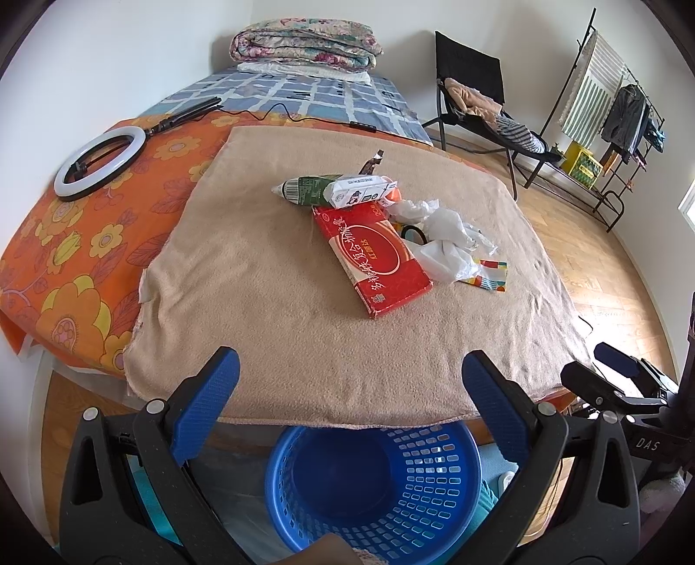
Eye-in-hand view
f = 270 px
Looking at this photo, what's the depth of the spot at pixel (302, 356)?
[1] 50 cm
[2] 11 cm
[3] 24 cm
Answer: [3]
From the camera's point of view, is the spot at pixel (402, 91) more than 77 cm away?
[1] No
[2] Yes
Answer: [2]
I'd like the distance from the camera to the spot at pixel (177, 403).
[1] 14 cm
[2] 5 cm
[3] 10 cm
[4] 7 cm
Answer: [4]
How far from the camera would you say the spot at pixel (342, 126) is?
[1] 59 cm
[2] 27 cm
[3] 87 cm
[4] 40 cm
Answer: [1]
